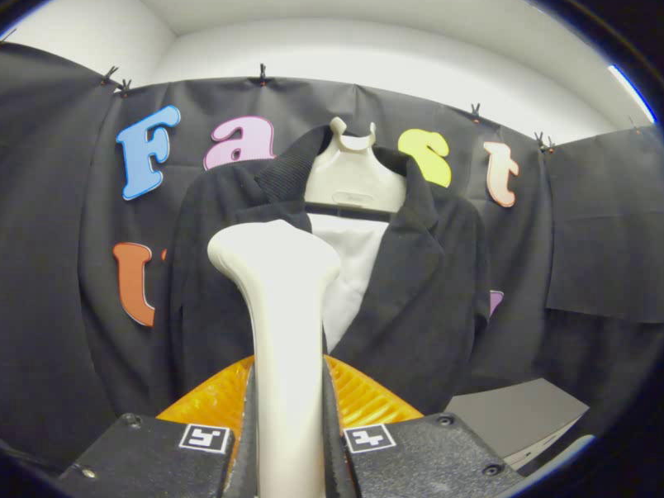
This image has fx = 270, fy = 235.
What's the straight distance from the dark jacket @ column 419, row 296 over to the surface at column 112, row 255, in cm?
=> Around 83.8 cm.
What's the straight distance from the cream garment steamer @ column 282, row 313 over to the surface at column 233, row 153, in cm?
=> Around 71.6 cm.
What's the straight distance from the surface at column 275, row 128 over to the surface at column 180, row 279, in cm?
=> Around 64.4 cm.
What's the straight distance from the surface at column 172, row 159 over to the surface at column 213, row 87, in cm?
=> Around 33.3 cm.
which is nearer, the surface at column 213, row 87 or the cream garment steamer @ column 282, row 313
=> The cream garment steamer @ column 282, row 313 is in front.
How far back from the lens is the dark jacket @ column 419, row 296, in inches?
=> Depth: 11.3 in.
